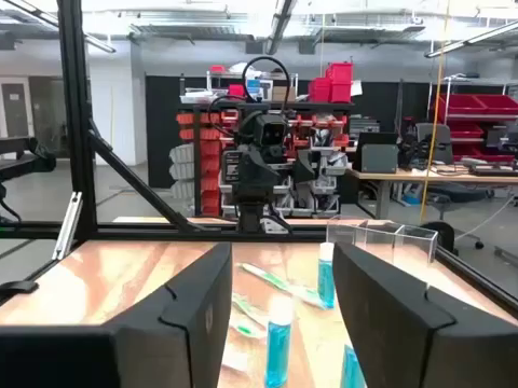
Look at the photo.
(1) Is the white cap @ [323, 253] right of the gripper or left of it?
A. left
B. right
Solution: B
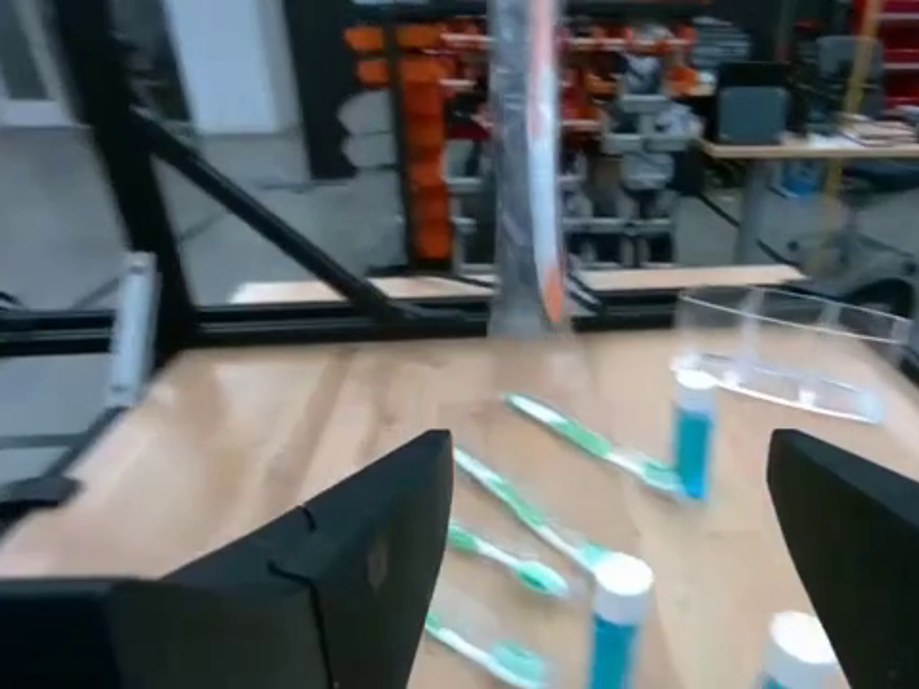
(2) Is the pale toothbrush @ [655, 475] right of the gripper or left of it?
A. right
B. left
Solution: A
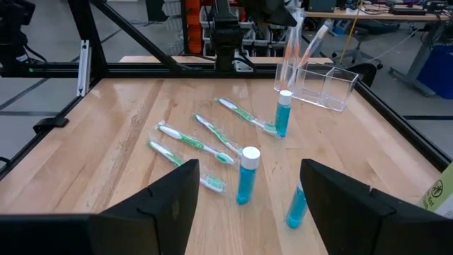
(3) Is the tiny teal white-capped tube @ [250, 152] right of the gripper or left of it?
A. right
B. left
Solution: A
